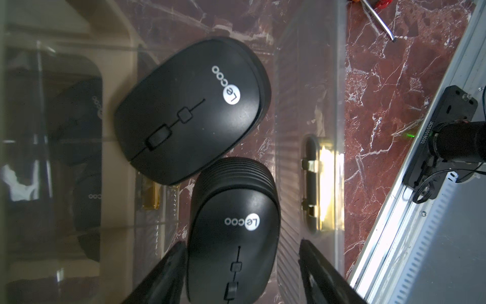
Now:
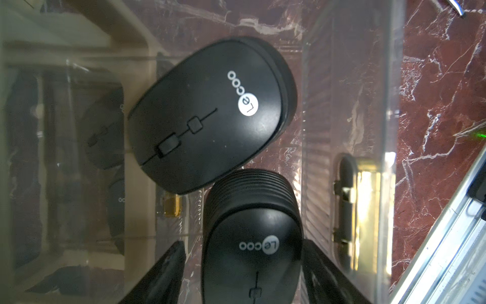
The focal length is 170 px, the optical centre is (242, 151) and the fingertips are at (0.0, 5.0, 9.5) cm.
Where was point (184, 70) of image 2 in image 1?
[174, 63]
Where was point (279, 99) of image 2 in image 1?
[257, 89]
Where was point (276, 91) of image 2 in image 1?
[255, 83]
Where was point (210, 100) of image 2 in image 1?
[198, 92]
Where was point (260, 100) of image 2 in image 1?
[241, 91]
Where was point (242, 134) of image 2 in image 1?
[228, 121]
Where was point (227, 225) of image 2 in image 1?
[214, 203]
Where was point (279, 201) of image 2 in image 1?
[260, 184]
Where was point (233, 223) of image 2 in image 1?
[219, 201]
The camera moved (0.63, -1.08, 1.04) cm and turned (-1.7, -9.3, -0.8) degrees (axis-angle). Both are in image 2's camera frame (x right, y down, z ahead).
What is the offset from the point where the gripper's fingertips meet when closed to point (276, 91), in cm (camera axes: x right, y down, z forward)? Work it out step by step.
Same point in image 1: (255, 83)
Lens distortion: small
Without the rotation = (255, 83) rotated by (1.7, 9.3, 0.8) degrees = (285, 76)
Disparity in y = 76 - 91 = -15 px
Pixels from centre = 76 - 151 = -75 px
Depth = (focal length · move down - pixels from centre · move ahead) / disparity = (170 · (-1.08) - (-75) · 1.04) / (-15) = (-183.6 - (-78)) / (-15) = -105.6 / (-15) = 7.0 cm
Right of the camera ≈ 1.4 cm
Down from the camera ≈ -2.3 cm
Offset = (right, down, depth) - fingertips = (1.4, -2.3, 7.0) - (0.0, 5.0, 9.5) = (1.4, -7.3, -2.5) cm
Is that point where the fingertips would close? no
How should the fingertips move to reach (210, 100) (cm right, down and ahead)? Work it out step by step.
Same point in image 1: (198, 92)
Lens distortion: small
Without the rotation = (198, 92) rotated by (1.7, 9.3, 0.8) degrees = (227, 88)
Disparity in x = 227 - 210 = 17 px
Pixels from centre = 227 - 242 = -15 px
Depth = (focal length · move right - pixels from centre · move ahead) / disparity = (170 · 0.63 - (-15) · 1.04) / 17 = (107.1 - (-15.6)) / 17 = 122.7 / 17 = 7.2 cm
Right of the camera ≈ -1.4 cm
Down from the camera ≈ -2.0 cm
Offset = (right, down, depth) - fingertips = (-1.4, -2.0, 7.2) - (0.0, 5.0, 9.5) = (-1.4, -7.0, -2.3) cm
Is that point where the fingertips would close? no
